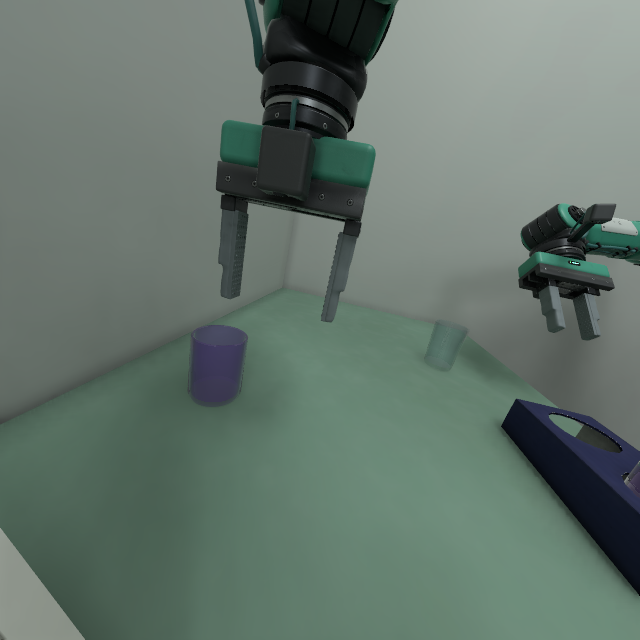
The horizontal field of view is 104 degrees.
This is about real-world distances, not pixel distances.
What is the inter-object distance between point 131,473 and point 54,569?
0.05m

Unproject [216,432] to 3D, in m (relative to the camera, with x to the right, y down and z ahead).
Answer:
(-0.092, 0.100, 0.222)

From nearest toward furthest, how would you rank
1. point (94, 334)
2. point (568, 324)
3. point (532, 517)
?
point (532, 517), point (94, 334), point (568, 324)

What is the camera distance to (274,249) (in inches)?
28.27

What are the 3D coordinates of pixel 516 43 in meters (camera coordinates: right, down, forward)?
(0.499, -0.702, 0.634)

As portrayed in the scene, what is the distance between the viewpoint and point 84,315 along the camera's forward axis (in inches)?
9.29

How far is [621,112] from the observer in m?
0.64

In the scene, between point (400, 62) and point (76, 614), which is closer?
point (76, 614)

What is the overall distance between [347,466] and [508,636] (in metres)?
0.12

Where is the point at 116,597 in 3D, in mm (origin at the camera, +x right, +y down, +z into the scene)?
(-97, 132, 119)

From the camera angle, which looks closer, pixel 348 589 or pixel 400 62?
pixel 348 589

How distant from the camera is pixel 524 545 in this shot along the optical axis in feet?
0.60

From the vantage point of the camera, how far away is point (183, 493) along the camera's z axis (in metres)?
0.17

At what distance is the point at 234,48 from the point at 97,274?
1.198ft

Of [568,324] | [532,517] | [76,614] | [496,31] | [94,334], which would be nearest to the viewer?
[76,614]

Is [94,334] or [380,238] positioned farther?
[380,238]

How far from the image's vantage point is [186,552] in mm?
140

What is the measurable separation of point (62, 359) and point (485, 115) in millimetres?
1015

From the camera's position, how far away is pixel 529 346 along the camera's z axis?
82.5 cm

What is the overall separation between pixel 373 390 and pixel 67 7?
437mm

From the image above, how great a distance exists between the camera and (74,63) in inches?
7.25

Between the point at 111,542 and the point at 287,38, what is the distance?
0.31 m

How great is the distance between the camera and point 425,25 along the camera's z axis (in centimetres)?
65.1
